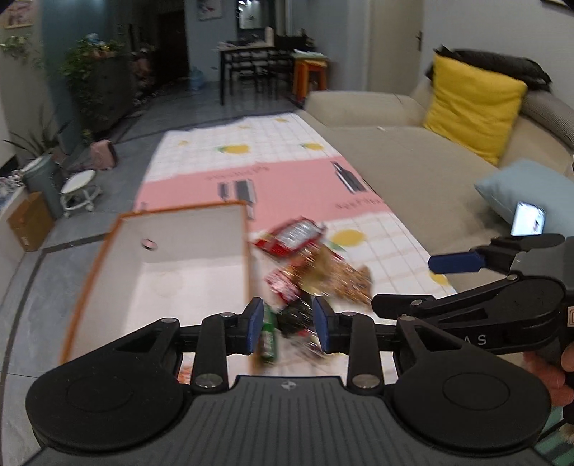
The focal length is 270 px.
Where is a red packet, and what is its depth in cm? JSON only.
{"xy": [292, 234], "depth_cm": 44.7}
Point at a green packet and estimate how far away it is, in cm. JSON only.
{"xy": [270, 334], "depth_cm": 32.4}
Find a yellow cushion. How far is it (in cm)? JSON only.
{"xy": [473, 104], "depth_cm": 77.2}
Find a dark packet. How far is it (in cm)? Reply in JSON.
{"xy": [296, 315], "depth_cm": 34.3}
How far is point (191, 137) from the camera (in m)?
0.916
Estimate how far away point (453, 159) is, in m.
0.780
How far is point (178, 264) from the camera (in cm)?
43.8
